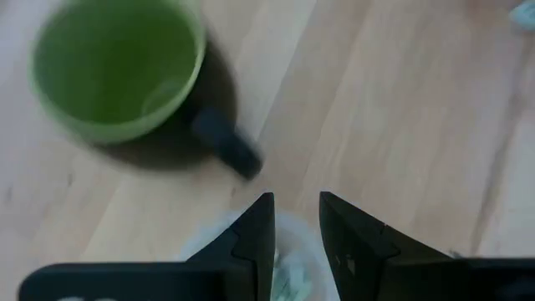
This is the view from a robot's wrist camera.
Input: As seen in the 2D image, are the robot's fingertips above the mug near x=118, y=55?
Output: no
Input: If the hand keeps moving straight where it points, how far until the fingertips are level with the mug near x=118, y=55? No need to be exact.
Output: 3 in
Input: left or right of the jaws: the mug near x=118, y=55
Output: left
